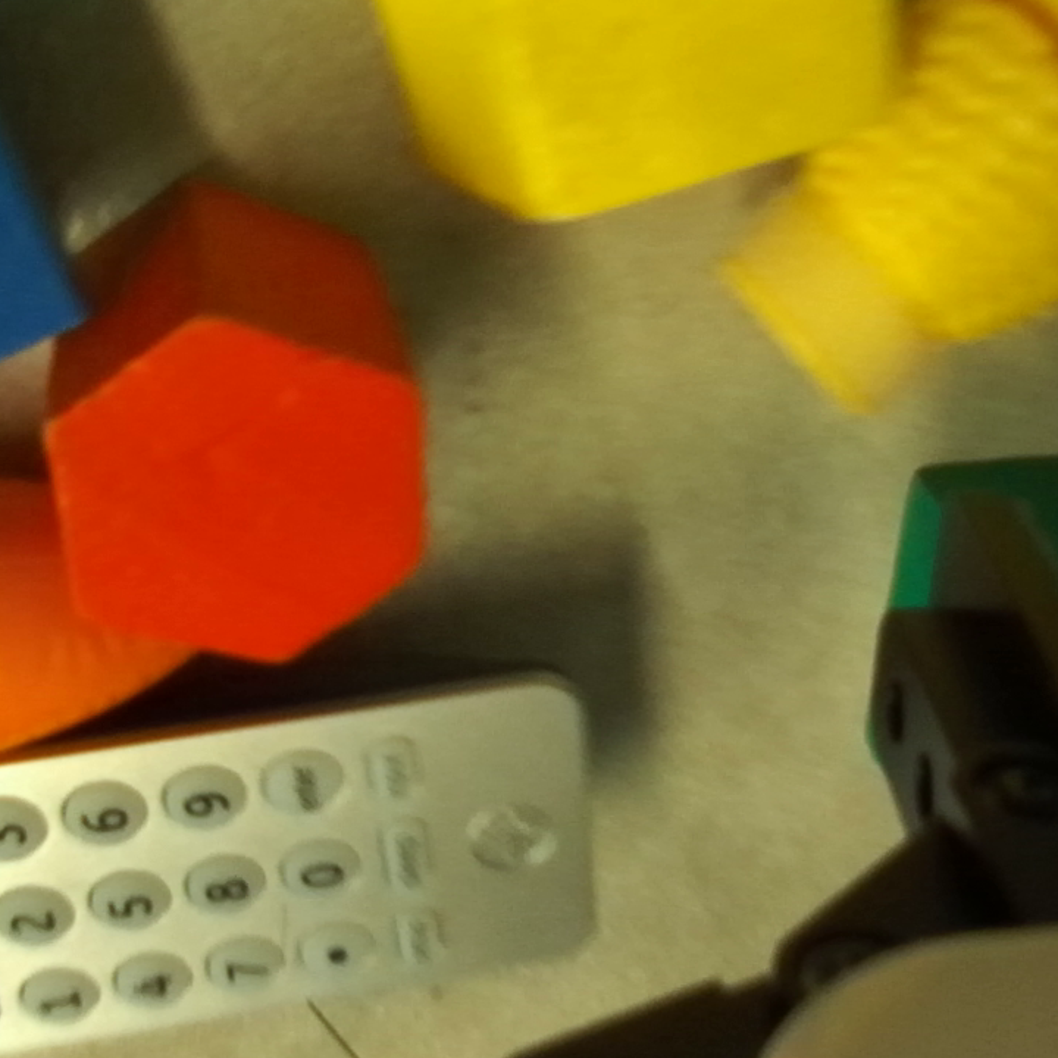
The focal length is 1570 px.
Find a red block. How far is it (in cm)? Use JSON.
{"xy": [231, 435], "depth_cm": 15.0}
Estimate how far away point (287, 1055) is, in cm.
25.5
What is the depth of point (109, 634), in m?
0.17
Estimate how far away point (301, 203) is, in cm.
18.0
